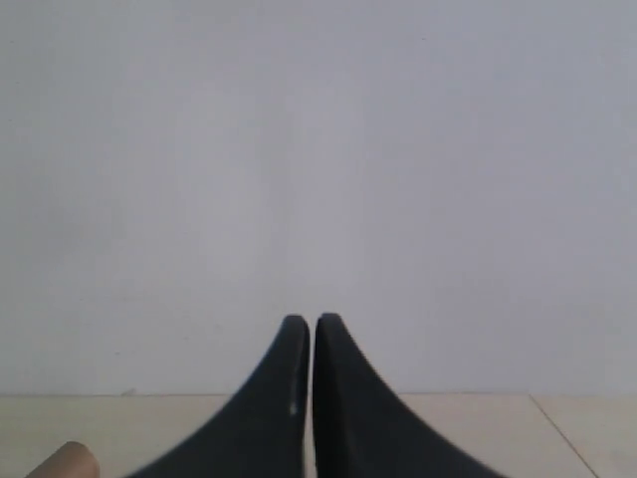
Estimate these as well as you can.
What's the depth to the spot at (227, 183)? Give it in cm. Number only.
66.0

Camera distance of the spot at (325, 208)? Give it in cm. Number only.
67.1

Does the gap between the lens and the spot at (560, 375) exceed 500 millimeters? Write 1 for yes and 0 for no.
1

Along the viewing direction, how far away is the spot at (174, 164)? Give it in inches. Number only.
25.7

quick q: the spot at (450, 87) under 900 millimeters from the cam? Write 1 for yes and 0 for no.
1

